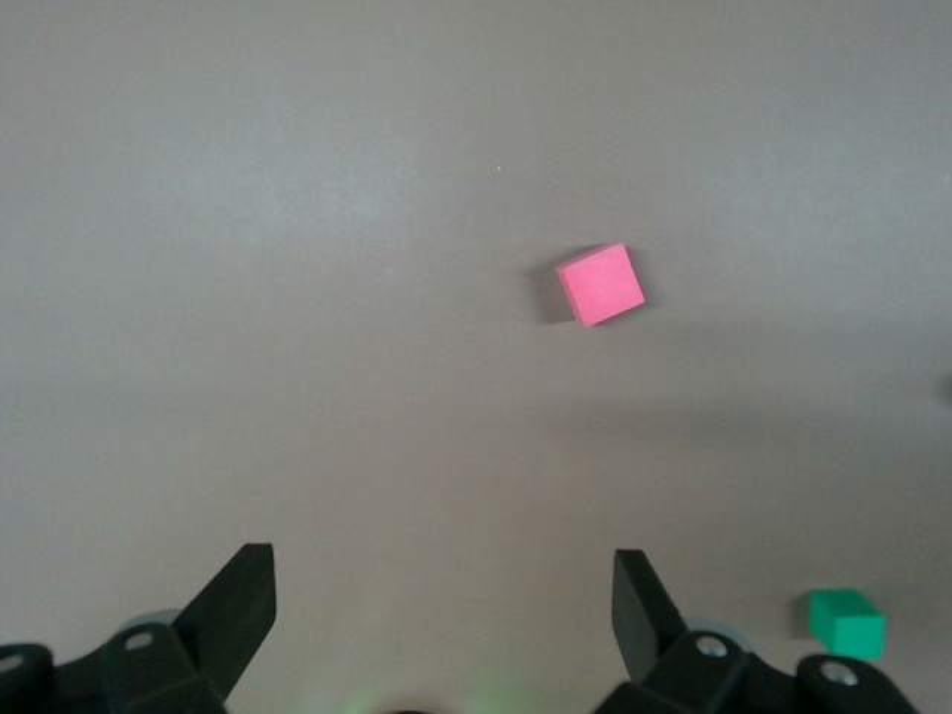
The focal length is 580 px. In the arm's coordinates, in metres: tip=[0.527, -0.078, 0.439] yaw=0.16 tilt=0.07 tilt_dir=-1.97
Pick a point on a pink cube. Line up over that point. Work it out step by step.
Pink cube: at (600, 284)
Going straight down, the gripper lands at: (488, 358)
Gap right in the image ≈ 0.106 m
Gap up in the image ≈ 0.075 m
Image right, in the arm's axes = (cos(yaw), sin(yaw)) = (cos(0.16), sin(0.16)) = (0.987, 0.159)
Image up, in the arm's axes = (-sin(yaw), cos(yaw)) = (-0.159, 0.987)
Move = gap right × image right + gap up × image up = 0.106 × (0.987, 0.159) + 0.075 × (-0.159, 0.987) = (0.093, 0.091) m
Goal = tip + move = (0.527, -0.078) + (0.093, 0.091) = (0.620, 0.013) m
Distance to move = √(0.093² + 0.091²) = 0.130 m
Lined up already (within 0.02 m)? 0.130 ≥ 0.02, so no
